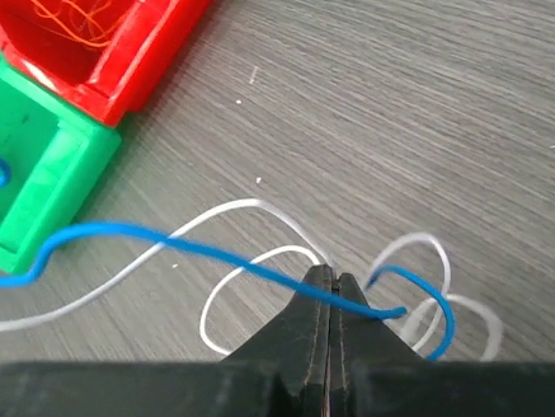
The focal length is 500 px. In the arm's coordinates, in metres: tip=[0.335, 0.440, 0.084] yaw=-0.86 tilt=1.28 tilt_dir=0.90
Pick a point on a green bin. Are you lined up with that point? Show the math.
Green bin: pixel (56, 150)
Going straight down, the gripper lands at: (418, 314)
Gap right in the image ≈ -0.215 m
Gap up in the image ≈ 0.114 m
Image right, in the arm's axes = (cos(yaw), sin(yaw)) = (cos(-0.86), sin(-0.86)) = (0.652, -0.758)
Image up, in the arm's axes = (-sin(yaw), cos(yaw)) = (0.758, 0.652)
Move = gap right × image right + gap up × image up = -0.215 × (0.652, -0.758) + 0.114 × (0.758, 0.652) = (-0.054, 0.237) m
New position = tip + move = (0.335, 0.440) + (-0.054, 0.237) = (0.281, 0.677) m
Length of the move = √((-0.054)² + 0.237²) = 0.243 m
Lined up (within 0.02 m)? 0.243 ≥ 0.02, so no
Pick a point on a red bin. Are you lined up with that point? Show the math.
Red bin: pixel (90, 4)
Going straight down, the gripper lands at: (418, 314)
Gap right in the image ≈ -0.255 m
Gap up in the image ≈ 0.266 m
Image right, in the arm's axes = (cos(yaw), sin(yaw)) = (cos(-0.86), sin(-0.86)) = (0.652, -0.758)
Image up, in the arm's axes = (-sin(yaw), cos(yaw)) = (0.758, 0.652)
Move = gap right × image right + gap up × image up = -0.255 × (0.652, -0.758) + 0.266 × (0.758, 0.652) = (0.035, 0.367) m
New position = tip + move = (0.335, 0.440) + (0.035, 0.367) = (0.370, 0.807) m
Length of the move = √(0.035² + 0.367²) = 0.369 m
Lined up (within 0.02 m)? 0.369 ≥ 0.02, so no
